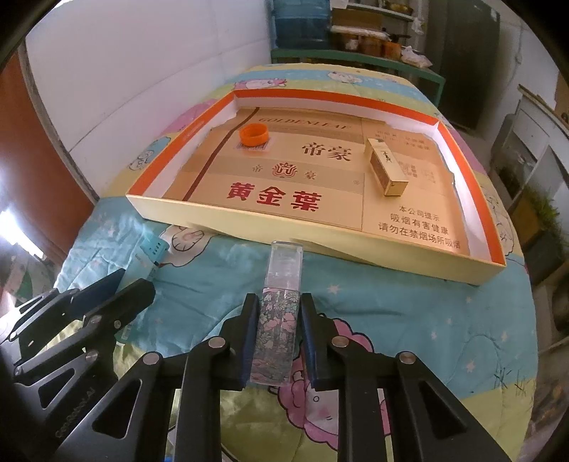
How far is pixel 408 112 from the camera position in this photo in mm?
219

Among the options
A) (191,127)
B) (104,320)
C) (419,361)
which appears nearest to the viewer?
(419,361)

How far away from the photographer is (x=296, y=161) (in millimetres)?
192

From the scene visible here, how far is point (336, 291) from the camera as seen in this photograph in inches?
5.03

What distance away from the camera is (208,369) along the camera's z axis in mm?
62

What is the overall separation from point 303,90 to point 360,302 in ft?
0.884

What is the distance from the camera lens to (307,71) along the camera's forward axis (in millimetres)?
423

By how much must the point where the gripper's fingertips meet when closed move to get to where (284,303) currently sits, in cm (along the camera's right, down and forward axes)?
(0.1, -0.5, -1.6)

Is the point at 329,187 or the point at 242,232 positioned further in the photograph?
the point at 329,187

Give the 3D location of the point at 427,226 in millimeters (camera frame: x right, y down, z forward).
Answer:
(119, -14, 150)

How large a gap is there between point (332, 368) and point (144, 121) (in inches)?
14.66

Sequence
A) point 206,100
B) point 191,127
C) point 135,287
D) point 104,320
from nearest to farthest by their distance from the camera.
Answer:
point 104,320 < point 135,287 < point 191,127 < point 206,100

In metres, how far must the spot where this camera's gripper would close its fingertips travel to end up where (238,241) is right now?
0.054

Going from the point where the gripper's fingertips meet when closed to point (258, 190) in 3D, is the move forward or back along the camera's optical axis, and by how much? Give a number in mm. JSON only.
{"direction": "forward", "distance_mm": 49}

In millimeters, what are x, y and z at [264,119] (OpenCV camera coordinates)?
(-22, -161, 254)

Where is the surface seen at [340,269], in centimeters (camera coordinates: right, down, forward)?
(3.8, 1.7, 13.5)

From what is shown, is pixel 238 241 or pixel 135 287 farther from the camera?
pixel 238 241

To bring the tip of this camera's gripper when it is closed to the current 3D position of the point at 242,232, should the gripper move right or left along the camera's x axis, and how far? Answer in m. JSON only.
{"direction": "left", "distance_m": 0.026}

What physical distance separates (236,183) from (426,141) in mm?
243

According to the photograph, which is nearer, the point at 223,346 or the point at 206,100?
the point at 223,346

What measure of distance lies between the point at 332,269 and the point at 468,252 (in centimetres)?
12.5

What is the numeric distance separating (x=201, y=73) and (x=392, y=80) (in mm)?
484

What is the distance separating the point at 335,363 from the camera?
0.070 m

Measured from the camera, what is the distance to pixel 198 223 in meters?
0.149

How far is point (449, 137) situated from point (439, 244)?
0.157 meters

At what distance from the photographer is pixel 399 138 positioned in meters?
0.221

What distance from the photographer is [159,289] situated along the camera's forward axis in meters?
0.137
